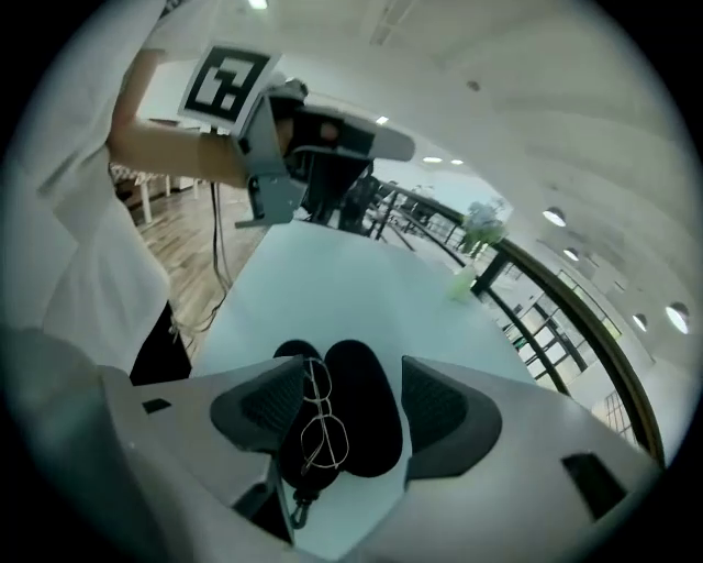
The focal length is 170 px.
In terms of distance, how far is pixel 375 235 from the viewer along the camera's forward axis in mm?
1963

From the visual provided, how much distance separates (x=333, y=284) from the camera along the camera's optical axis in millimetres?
365

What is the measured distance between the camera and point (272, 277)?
1.037 ft

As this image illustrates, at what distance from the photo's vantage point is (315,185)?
14.3 centimetres

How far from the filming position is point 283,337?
231mm

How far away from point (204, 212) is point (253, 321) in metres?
2.359

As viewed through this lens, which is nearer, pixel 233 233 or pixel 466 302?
pixel 466 302

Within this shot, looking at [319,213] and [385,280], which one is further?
[319,213]

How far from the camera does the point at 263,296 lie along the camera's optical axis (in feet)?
0.894

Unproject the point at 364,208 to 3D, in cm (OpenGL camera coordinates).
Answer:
(9.6, 54.9, -127.9)

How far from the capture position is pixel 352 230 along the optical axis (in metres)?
1.438

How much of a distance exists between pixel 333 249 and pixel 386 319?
261 millimetres

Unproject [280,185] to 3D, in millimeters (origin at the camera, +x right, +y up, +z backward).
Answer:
(-60, 76, -122)

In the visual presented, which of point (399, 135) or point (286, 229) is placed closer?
point (399, 135)

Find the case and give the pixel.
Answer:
(368, 414)

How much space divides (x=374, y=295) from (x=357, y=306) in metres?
0.063

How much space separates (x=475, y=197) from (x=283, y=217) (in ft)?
19.614

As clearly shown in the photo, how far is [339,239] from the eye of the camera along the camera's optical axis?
0.548m

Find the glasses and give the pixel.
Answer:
[320, 423]
